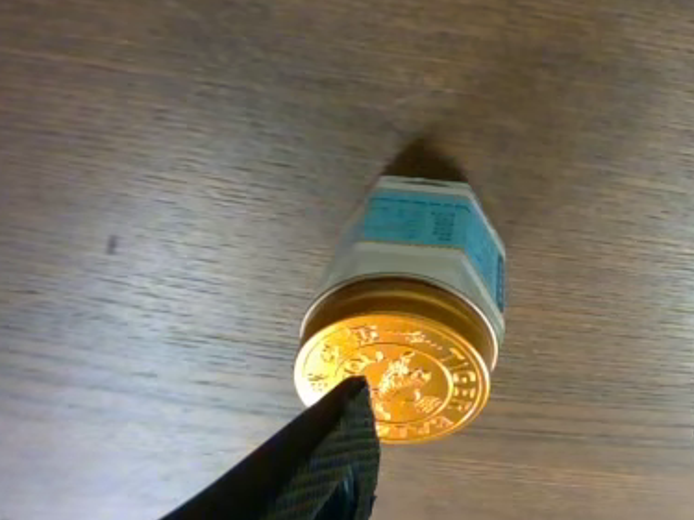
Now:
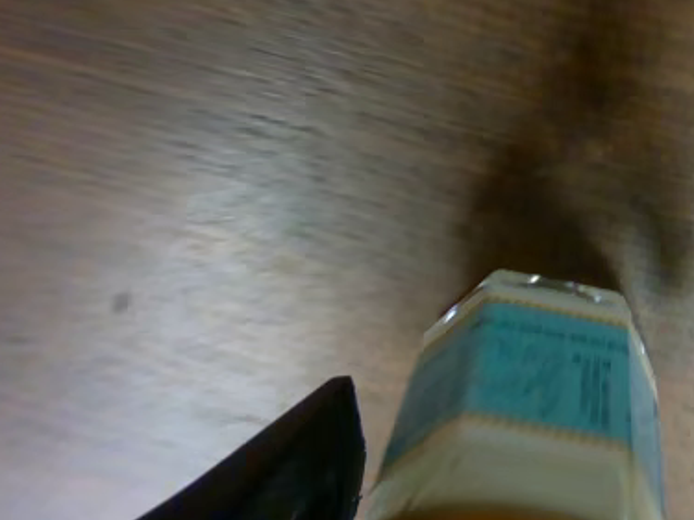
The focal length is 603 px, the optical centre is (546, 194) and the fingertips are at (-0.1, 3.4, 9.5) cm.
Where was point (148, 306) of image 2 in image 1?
[134, 244]
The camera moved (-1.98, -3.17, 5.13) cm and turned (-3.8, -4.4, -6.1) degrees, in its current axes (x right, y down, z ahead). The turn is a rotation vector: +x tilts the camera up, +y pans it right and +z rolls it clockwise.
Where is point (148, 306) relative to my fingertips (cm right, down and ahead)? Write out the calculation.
Match in image 1: (134, 244)
Lens distortion: small
Without the rotation = (134, 244) rotated by (3.8, 4.4, 6.1) degrees = (198, 163)
Disparity in y = 163 − 306 = -143 px
Pixels from centre = 163 − 194 = -31 px
Depth = (focal length × move down − pixels from centre × move ahead) / disparity = (603 × (-3.17) − (-31) × 5.13) / (-143) = (-1911.51 − (-159.03)) / (-143) = -1752.48 / (-143) = 12.3 cm
Right of the camera = (x − centre x) × depth / focal length = (148 − 546) × 12.3 / 603 = -8.1 cm
Down from the camera = (y − centre y) × depth / focal length = (306 − 194) × 12.3 / 603 = 2.3 cm
Offset = (right, down, depth) − fingertips = (-8.1, 2.3, 12.3) − (-0.1, 3.4, 9.5) = (-8.0, -1.1, 2.8) cm
If I closed now, would that point be between the fingertips? no
